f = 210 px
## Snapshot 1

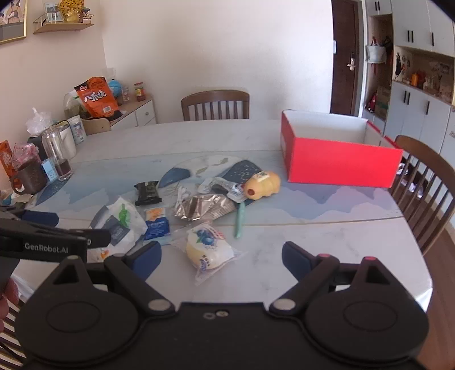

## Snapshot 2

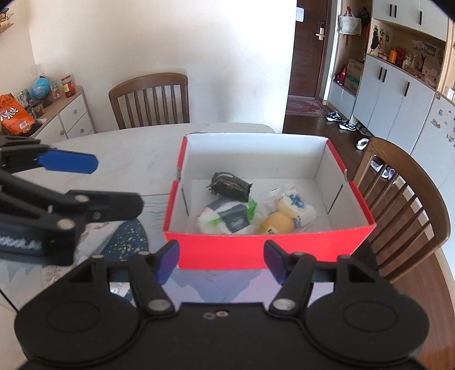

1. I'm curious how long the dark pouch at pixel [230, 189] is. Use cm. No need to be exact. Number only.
7
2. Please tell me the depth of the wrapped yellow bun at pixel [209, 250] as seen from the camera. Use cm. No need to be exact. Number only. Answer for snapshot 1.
27
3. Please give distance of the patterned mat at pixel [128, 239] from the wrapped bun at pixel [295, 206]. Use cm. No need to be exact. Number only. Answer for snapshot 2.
29
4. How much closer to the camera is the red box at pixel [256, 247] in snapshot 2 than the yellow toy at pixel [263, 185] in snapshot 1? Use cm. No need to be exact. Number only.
14
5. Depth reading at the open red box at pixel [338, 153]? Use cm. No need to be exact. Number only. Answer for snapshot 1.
38
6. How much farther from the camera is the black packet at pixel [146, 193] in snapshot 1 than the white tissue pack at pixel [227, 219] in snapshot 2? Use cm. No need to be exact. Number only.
9
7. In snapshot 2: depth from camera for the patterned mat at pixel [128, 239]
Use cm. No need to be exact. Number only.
34
